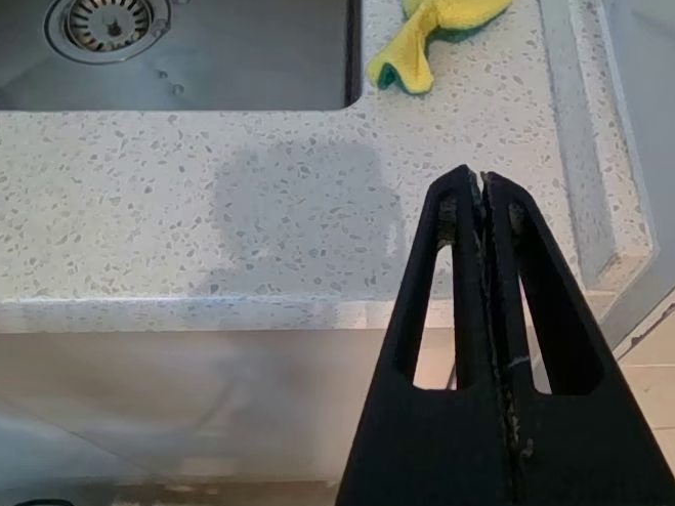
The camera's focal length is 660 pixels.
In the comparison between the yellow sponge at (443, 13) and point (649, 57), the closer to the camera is point (649, 57).
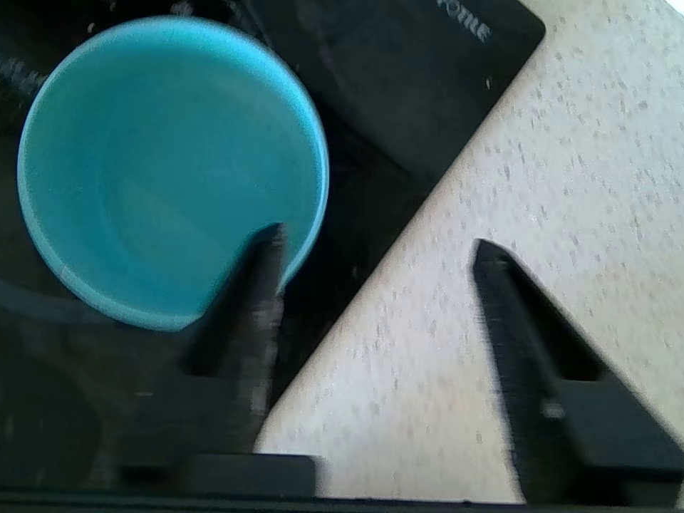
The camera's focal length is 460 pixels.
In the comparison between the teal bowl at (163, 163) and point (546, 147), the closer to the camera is the teal bowl at (163, 163).
